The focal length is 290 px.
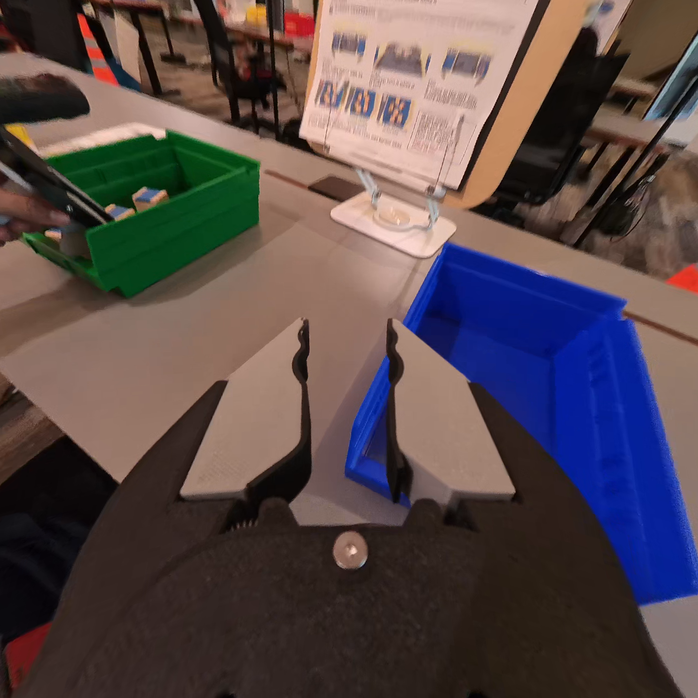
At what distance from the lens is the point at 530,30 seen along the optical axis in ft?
1.035

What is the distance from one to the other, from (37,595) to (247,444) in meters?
0.397

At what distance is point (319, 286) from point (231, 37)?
3.404 meters

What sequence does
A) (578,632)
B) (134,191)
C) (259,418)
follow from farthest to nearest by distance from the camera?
(134,191) > (259,418) > (578,632)

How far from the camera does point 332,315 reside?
16.17 inches

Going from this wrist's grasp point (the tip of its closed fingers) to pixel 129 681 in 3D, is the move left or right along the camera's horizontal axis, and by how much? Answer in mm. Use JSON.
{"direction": "left", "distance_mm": 27}

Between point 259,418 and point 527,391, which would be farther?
point 527,391

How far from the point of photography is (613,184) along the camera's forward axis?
3.014 m

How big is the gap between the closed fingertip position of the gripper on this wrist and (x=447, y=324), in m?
0.306

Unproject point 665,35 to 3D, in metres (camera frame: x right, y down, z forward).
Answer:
(4.629, -4.581, 4.283)

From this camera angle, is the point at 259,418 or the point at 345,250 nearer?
the point at 259,418

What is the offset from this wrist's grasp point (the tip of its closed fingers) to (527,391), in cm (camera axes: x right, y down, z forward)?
(22.0, 6.7, 20.7)

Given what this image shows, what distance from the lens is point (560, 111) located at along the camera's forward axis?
1.409m

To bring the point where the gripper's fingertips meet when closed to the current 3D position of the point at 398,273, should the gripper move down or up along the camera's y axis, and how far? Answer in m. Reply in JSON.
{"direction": "up", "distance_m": 0.112}

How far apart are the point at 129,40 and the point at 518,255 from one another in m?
4.668

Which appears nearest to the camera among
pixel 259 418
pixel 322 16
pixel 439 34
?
pixel 259 418

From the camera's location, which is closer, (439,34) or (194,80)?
(439,34)

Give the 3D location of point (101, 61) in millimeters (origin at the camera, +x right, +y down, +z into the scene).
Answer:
(-2079, -2415, 2461)

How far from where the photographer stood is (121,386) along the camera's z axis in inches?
12.28

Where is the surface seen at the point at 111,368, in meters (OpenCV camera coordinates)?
(-0.263, 0.022, 0.324)

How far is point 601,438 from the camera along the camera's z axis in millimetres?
268

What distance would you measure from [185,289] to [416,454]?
1.432 ft

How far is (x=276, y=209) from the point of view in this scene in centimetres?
58.5

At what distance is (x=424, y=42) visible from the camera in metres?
0.366

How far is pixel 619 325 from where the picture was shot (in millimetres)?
314

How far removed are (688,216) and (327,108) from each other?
4.185 m

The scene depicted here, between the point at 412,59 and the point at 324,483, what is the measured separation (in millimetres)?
522
